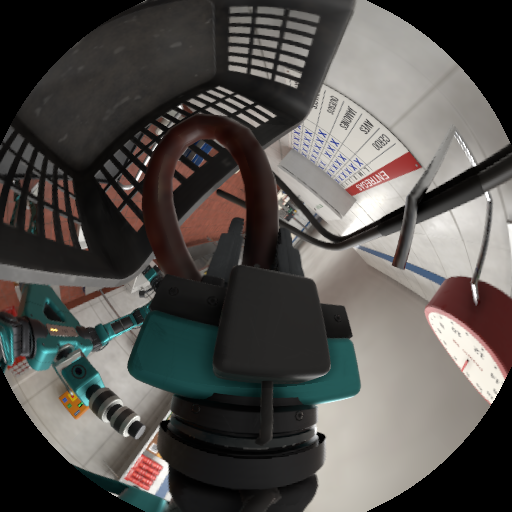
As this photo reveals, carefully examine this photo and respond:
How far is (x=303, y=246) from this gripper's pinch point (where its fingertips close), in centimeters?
805.8

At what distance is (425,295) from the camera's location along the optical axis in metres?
0.782

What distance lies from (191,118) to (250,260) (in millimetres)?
153

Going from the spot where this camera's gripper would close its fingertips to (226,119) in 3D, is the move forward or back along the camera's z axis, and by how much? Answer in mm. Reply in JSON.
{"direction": "back", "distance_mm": 33}

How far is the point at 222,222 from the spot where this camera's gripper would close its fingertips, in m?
4.985

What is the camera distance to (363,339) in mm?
1215

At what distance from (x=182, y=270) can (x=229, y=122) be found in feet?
0.478

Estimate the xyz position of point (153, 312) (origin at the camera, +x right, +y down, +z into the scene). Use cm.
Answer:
(-4.1, 2.2, 5.6)

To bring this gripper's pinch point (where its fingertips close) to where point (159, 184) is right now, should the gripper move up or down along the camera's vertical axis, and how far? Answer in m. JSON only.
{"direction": "up", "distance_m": 0.045}

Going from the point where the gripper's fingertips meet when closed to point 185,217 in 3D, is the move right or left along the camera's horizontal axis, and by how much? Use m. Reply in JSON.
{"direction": "left", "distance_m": 0.092}

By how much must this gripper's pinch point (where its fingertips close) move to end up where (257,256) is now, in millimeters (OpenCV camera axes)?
(-1, 20, -19)

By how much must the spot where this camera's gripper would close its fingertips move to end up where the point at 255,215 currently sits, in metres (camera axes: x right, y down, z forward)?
(-0.003, -0.014, -0.021)

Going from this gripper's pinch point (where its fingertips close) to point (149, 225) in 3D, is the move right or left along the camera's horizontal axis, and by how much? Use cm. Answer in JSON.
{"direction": "left", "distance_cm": 9.7}

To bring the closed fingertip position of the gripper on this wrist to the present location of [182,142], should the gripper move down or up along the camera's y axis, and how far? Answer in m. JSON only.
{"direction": "up", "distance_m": 0.093}

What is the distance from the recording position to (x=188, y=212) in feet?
0.638

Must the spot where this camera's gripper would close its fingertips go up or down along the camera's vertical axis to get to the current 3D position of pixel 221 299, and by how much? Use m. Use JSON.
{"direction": "down", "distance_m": 0.038}

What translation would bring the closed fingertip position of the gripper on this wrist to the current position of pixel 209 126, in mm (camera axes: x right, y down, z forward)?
(-48, -106, -32)

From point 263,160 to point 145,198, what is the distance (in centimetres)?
11.3

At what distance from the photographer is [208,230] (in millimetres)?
4426

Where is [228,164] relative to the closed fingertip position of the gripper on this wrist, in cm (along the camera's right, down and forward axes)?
(-4.0, -10.6, 4.8)
